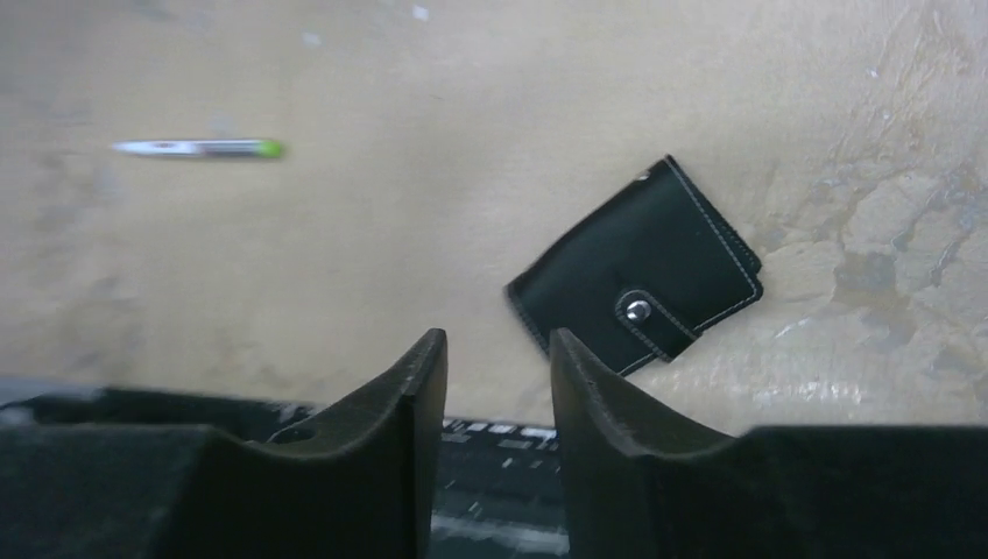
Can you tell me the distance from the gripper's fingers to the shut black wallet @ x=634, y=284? About 11.5 cm.
